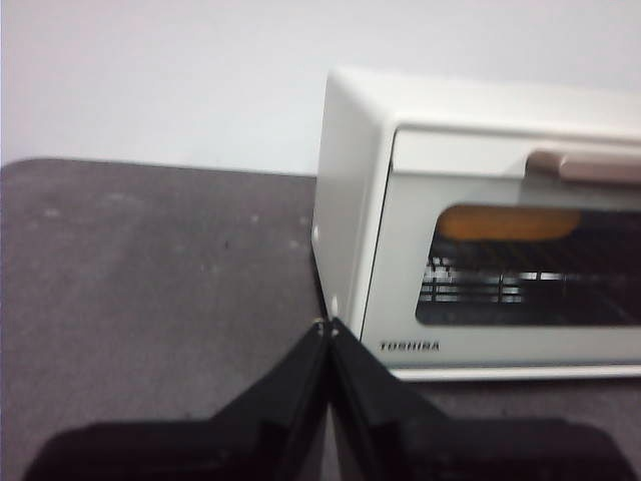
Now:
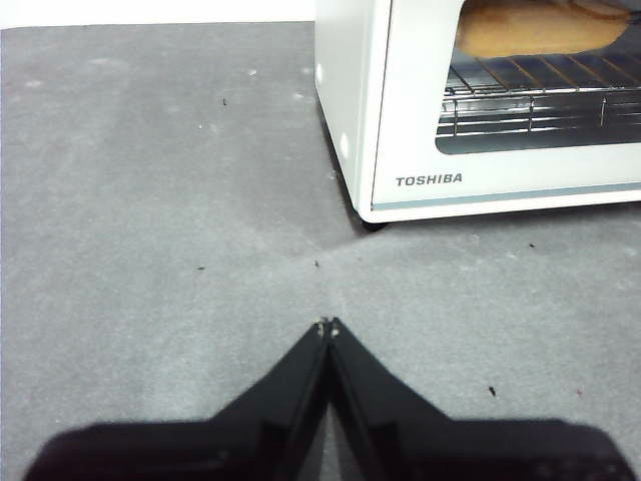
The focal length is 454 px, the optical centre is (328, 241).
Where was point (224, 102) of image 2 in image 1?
[226, 245]
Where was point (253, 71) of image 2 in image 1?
[255, 218]
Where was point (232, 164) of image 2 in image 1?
[228, 307]
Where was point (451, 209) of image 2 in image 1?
[429, 374]
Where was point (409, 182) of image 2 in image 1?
[391, 348]
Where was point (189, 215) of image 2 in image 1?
[183, 357]
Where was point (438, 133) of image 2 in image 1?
[418, 306]
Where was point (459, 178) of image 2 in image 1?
[436, 347]
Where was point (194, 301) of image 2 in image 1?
hidden
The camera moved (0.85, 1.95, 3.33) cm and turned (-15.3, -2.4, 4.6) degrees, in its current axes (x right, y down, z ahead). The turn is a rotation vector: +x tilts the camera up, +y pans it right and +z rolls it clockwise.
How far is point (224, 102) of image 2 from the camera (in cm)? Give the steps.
Same point in image 1: (226, 245)
Lens distortion: small
Corrected for the turn = (226, 245) rotated by (15.3, 2.4, -4.6) degrees = (239, 129)
Disparity in y = 129 − 102 = 27 px
Pixels from centre = 129 − 241 = -112 px
Depth = (focal length × move down − pixels from centre × move ahead) / disparity = (454 × 1.95 − (-112) × 3.33) / 27 = (885.3 − (-372.96)) / 27 = 1258.26 / 27 = 46.6 cm
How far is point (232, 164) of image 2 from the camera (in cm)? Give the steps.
Same point in image 1: (228, 307)
Lens distortion: small
Corrected for the turn = (228, 307) rotated by (15.3, 2.4, -4.6) degrees = (249, 192)
Disparity in y = 192 − 164 = 28 px
Pixels from centre = 192 − 241 = -49 px
Depth = (focal length × move down − pixels from centre × move ahead) / disparity = (454 × 1.95 − (-49) × 3.33) / 28 = (885.3 − (-163.17)) / 28 = 1048.47 / 28 = 37.4 cm
